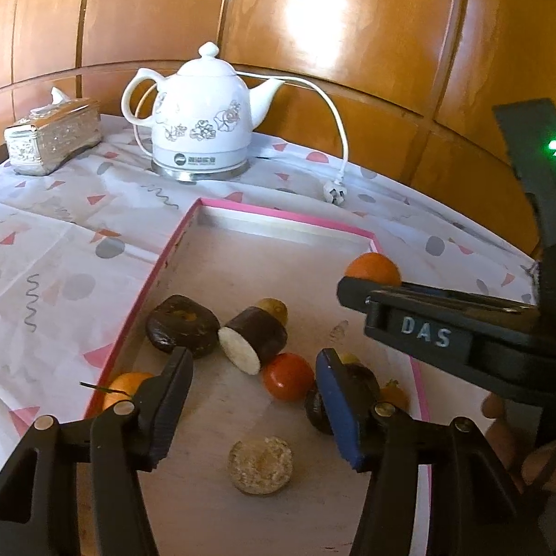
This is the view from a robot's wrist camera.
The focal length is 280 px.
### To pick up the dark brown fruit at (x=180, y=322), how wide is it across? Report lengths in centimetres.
Approximately 4.4 cm.

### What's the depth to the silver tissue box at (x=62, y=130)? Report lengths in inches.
Estimated at 13.9 in.

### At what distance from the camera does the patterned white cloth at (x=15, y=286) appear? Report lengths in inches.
It's about 7.6 in away.

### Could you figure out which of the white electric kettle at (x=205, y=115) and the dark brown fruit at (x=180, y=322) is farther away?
That's the white electric kettle.

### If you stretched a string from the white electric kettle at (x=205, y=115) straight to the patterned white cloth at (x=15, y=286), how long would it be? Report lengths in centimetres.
They're about 29.0 cm apart.

